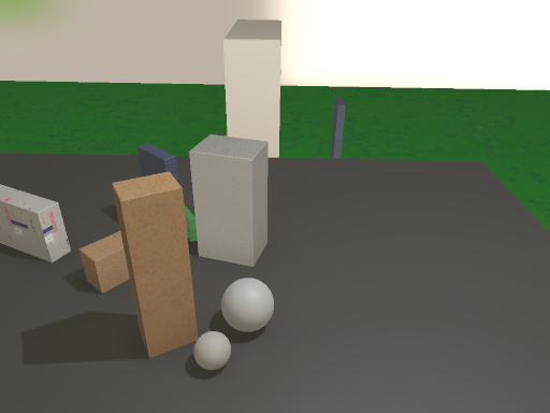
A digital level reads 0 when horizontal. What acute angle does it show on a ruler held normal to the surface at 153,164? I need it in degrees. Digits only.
0
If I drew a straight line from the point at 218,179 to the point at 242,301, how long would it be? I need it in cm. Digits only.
18.2
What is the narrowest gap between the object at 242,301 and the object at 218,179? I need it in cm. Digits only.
8.6
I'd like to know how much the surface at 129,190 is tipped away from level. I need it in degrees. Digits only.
0
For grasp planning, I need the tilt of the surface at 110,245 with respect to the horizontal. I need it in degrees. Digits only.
0
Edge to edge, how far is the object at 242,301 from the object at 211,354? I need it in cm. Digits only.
2.0
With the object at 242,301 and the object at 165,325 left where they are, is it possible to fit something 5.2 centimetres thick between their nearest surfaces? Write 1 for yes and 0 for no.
0
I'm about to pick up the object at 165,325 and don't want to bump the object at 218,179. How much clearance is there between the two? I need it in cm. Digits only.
13.0
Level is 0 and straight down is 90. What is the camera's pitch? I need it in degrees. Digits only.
30
